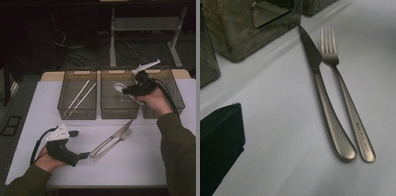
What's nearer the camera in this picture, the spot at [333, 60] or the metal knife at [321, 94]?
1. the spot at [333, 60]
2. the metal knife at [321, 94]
2.
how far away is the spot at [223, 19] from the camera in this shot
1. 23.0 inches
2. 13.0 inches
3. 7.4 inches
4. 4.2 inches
3.
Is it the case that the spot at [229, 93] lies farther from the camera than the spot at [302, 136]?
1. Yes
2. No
1.
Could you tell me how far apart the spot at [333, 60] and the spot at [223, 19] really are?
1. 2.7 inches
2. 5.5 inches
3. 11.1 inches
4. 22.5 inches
2.
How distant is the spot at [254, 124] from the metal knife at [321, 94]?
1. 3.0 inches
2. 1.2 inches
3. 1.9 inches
1.
